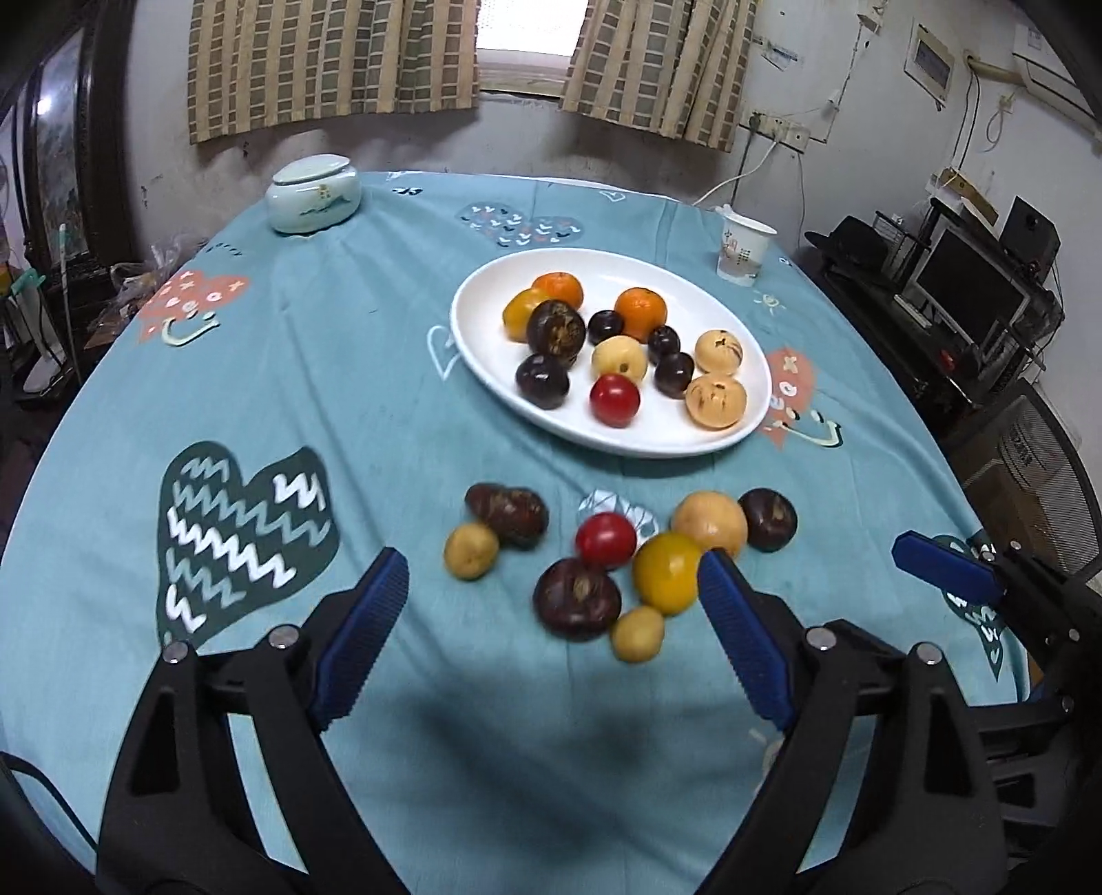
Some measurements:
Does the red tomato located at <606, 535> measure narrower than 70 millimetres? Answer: Yes.
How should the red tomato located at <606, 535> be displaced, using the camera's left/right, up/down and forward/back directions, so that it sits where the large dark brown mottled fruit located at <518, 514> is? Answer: Left by 43 millimetres, up by 13 millimetres, back by 7 millimetres.
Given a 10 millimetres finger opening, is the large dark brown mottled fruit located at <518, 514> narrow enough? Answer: No.
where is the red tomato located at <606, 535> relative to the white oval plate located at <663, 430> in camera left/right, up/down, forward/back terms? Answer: Left by 50 millimetres, down by 54 millimetres, back by 78 millimetres.
